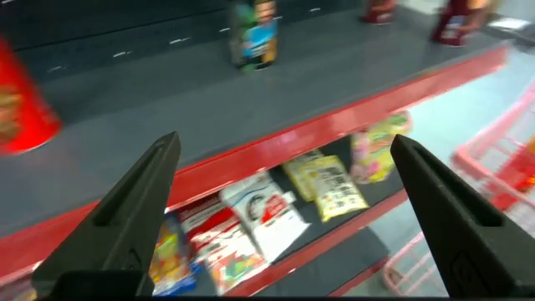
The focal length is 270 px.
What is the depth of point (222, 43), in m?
0.526
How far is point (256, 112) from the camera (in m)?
0.358
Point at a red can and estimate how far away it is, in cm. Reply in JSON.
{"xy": [383, 12], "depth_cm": 55.8}
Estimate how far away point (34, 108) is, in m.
0.312
